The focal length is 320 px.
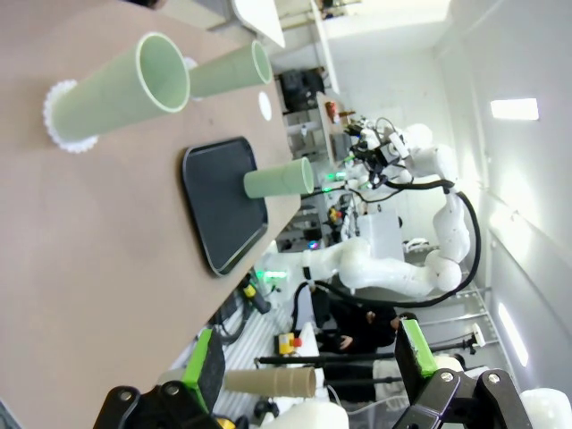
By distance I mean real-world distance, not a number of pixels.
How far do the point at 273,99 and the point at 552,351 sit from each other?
331.7 cm

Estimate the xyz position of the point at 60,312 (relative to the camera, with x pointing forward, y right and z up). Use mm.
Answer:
(294, -252, -103)

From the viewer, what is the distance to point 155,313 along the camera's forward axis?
0.45 metres

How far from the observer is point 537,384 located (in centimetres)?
238.0

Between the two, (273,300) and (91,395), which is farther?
(273,300)

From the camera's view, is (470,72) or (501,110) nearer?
(501,110)

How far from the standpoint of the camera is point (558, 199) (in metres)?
2.11

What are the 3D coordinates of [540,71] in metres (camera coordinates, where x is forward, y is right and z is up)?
(1.938, 2.165, 1.259)

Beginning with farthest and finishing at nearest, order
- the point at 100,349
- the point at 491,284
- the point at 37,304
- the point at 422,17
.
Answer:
the point at 491,284 > the point at 422,17 > the point at 100,349 > the point at 37,304

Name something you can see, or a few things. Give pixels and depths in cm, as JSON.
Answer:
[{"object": "tray", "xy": [224, 201], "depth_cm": 70.2}]

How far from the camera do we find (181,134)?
22.64 inches

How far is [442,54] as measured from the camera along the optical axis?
4220 mm

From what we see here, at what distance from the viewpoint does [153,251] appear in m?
0.47

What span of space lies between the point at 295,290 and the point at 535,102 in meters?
2.59

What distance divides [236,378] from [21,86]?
844 millimetres

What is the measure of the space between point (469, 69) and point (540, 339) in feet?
10.95

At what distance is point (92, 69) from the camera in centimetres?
36.9

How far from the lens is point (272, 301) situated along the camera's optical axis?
117.7 cm
